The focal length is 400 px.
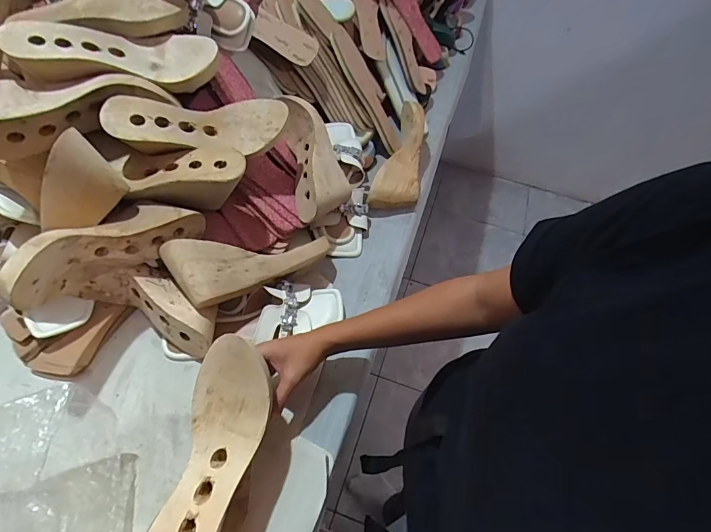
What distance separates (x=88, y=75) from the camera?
48.3 centimetres

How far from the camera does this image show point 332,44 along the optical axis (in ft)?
2.23

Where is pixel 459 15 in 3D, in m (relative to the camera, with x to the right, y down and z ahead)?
(0.268, -0.644, 1.031)

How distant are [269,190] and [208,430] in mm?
354

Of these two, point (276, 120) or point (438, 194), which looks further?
point (438, 194)

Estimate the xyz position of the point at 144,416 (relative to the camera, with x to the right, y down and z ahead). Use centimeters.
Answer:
(-26.1, 18.7, 49.7)

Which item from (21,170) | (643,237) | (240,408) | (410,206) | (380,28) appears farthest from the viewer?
(380,28)

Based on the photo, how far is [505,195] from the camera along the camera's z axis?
1.76m

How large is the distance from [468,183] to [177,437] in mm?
1570

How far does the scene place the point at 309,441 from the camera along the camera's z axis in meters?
0.49

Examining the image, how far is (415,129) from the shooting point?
72.8cm

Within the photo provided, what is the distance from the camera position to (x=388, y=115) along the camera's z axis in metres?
0.81

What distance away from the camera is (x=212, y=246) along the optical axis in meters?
0.53

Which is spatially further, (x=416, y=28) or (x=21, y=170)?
(x=416, y=28)

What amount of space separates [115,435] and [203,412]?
153 mm

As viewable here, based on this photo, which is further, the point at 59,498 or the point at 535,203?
the point at 535,203

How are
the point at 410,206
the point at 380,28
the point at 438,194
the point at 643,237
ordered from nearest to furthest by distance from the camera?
1. the point at 643,237
2. the point at 410,206
3. the point at 380,28
4. the point at 438,194

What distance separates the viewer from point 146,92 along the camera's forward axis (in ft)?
1.67

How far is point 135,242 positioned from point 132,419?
21.9 cm

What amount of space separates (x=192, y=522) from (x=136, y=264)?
315 mm

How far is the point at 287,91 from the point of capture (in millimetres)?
696

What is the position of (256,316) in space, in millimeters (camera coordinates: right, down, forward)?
(-143, 73, 579)

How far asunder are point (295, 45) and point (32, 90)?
14.16 inches
